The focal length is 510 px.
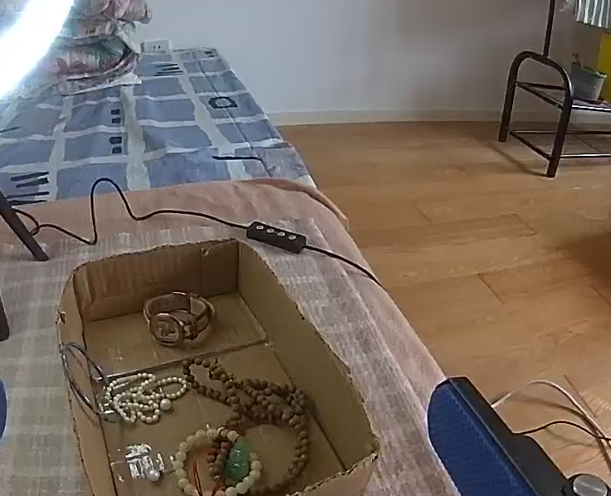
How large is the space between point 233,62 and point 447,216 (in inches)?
35.19

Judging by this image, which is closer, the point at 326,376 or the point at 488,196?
the point at 326,376

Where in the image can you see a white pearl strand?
[144,393]

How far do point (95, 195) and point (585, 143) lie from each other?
2.030 meters

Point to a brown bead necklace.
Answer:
(265,400)

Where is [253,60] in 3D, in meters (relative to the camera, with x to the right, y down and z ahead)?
(-0.166, -0.652, 1.686)

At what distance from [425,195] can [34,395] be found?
1.256 metres

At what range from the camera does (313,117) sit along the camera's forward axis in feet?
6.135

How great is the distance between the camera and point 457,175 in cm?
158.0

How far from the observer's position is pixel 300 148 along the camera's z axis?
1668mm

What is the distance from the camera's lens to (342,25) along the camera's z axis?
1.705 meters

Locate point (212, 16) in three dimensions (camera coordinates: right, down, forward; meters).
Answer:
(-0.288, -0.774, 1.559)

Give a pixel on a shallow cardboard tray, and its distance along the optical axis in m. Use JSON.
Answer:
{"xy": [334, 362], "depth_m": 0.347}

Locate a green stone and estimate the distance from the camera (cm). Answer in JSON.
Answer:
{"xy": [241, 463], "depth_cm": 31.9}

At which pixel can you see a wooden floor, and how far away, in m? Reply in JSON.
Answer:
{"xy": [541, 279], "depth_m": 1.137}

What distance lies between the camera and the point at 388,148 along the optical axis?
1.734 meters

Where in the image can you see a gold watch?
(178, 314)

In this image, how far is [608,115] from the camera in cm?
205.7

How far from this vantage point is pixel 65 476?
1.002ft

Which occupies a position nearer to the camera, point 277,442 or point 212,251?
point 277,442

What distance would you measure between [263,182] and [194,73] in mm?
721

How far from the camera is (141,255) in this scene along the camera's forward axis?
438mm

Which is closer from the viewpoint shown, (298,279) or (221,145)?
(298,279)
